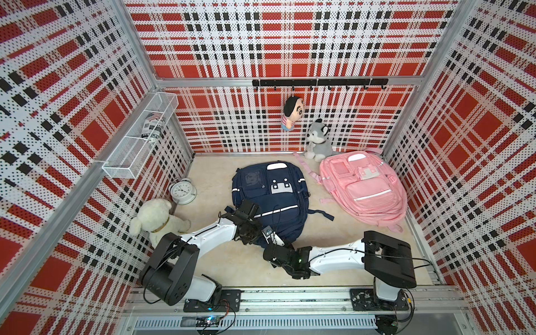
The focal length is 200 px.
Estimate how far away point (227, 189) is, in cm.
107.0
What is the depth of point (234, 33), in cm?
78.0
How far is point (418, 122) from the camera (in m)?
0.984
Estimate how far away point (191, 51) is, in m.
0.832
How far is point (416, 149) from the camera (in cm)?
100.1
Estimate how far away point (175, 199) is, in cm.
101.0
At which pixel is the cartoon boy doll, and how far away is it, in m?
(293, 106), 0.918 m
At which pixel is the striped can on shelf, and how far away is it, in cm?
(153, 126), 76.1 cm
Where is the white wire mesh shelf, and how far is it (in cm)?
(127, 161), 69.6 cm
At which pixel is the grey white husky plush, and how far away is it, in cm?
(318, 146), 112.8 cm
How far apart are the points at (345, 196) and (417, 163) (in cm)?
38.9
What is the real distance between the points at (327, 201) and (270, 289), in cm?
47.8
